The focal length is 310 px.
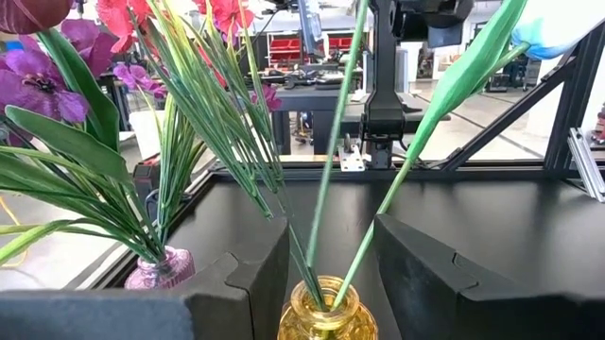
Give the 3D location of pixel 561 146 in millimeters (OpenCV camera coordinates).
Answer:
(514, -52, 606)

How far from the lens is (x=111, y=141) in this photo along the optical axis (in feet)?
0.588

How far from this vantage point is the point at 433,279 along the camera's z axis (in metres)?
0.066

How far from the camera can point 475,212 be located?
1.682 feet

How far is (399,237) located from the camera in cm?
8.4

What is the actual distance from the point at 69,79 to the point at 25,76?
15 millimetres

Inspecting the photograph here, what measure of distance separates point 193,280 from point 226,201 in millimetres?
531

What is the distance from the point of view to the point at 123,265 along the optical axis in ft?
1.265

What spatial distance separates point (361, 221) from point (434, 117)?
35.4 centimetres

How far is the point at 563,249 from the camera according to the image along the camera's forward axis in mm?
411

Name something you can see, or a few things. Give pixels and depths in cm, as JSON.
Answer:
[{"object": "purple vase", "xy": [163, 270], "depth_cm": 27.6}, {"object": "yellow vase", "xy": [328, 320], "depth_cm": 18.9}]

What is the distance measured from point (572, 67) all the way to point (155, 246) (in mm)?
734

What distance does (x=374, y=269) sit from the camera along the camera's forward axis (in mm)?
385

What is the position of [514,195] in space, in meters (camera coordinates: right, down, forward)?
(0.389, 0.041, 0.564)

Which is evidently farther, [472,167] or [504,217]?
[472,167]

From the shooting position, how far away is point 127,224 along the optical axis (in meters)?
0.234

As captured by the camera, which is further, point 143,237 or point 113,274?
point 113,274

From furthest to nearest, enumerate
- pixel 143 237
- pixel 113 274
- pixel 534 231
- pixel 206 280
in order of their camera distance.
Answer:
1. pixel 534 231
2. pixel 113 274
3. pixel 143 237
4. pixel 206 280
